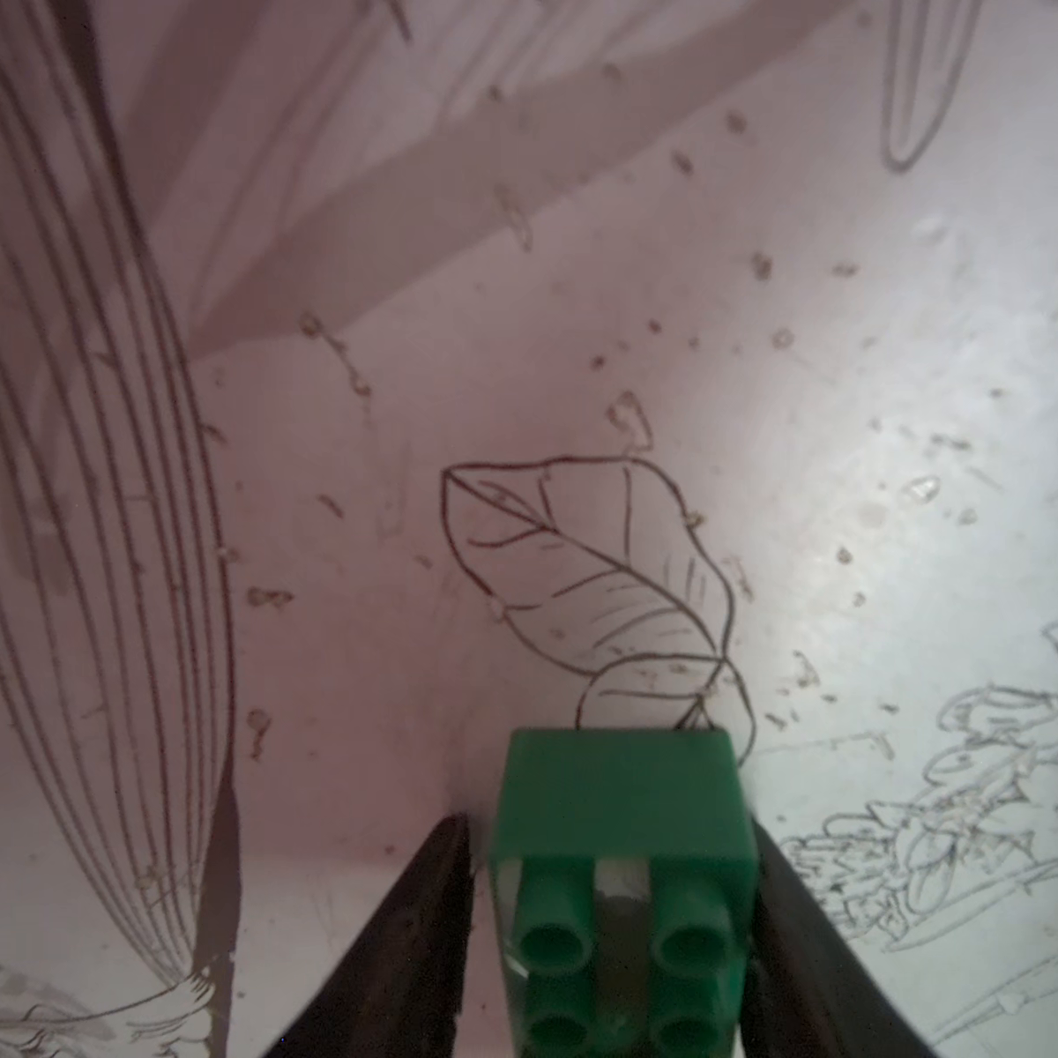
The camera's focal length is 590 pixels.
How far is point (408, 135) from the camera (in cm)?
5.8
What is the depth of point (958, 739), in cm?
8.5
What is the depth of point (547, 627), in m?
0.079
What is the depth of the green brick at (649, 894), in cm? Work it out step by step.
Real size: about 3.3 cm
Edge pixels: (493, 894), (755, 894)
Size in pixels = 755 - 493 = 262 px
Depth = focal length * real size / size in pixels = 590 * 3.3 / 262 = 7.4 cm
